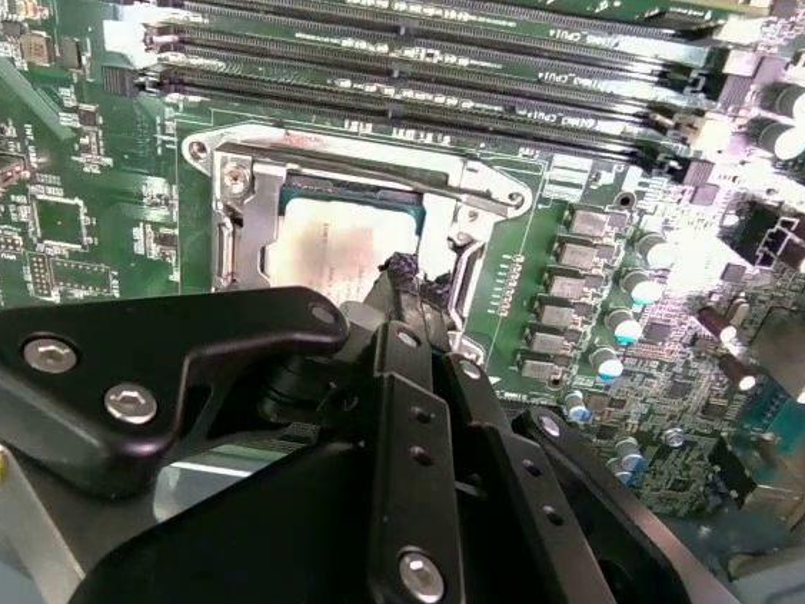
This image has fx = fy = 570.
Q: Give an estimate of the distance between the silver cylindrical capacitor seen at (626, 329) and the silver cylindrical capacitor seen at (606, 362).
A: 13 millimeters
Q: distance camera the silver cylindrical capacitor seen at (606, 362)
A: 185 millimeters
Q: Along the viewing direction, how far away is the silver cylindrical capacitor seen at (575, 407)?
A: 195 millimeters
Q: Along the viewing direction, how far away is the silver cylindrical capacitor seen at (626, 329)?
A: 178 millimeters
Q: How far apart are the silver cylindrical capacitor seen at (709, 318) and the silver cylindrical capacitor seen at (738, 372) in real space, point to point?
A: 22 millimeters
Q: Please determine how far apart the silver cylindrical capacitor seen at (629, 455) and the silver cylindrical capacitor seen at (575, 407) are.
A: 32 millimeters
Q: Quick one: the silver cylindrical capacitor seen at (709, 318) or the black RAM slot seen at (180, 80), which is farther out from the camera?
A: the silver cylindrical capacitor
